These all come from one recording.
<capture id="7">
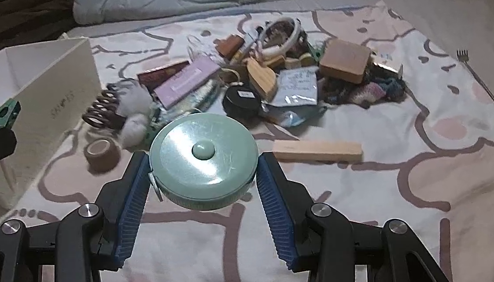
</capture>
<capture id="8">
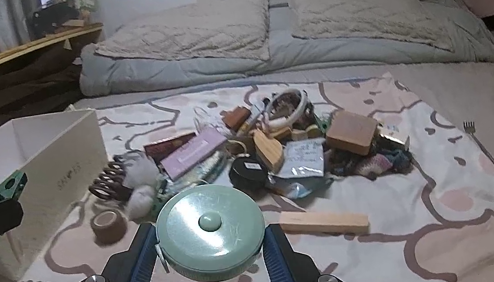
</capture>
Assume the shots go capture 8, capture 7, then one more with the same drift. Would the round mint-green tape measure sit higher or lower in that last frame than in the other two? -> higher
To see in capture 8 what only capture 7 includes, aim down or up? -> down
